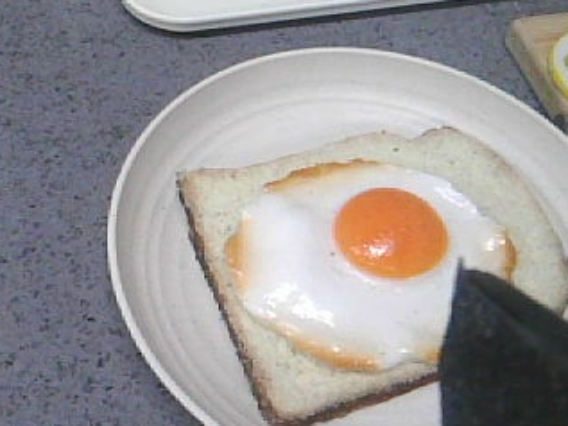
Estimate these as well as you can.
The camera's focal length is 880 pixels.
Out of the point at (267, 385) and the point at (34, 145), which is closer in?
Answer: The point at (267, 385)
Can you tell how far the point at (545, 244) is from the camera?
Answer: 35.5 centimeters
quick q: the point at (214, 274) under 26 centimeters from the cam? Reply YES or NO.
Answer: NO
